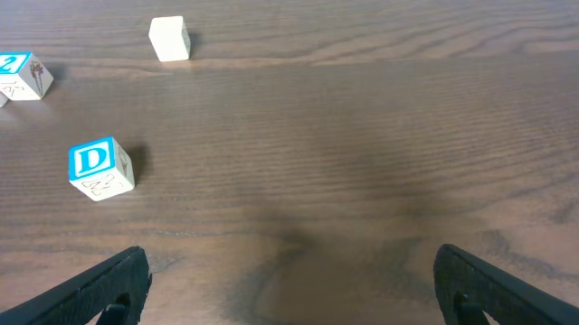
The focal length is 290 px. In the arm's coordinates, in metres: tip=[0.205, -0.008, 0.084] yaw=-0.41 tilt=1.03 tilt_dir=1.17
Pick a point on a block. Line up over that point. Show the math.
Block: at (101, 176)
Spot straight below the gripper: (289, 310)
Error right in the picture ≈ -0.124 m
Error up in the picture ≈ 0.076 m
Picture right, in the arm's axes = (cos(yaw), sin(yaw)) = (cos(-0.41), sin(-0.41)) = (0.917, -0.399)
Picture up, in the arm's axes = (-sin(yaw), cos(yaw)) = (0.399, 0.917)
Move = error right * picture right + error up * picture up = -0.124 * (0.917, -0.399) + 0.076 * (0.399, 0.917) = (-0.083, 0.119) m
Goal = tip + move = (0.205, -0.008) + (-0.083, 0.119) = (0.122, 0.111) m
Length of the move = sqrt((-0.083)^2 + 0.119^2) = 0.145 m
Already lined up (within 0.02 m)? 0.145 >= 0.02, so no
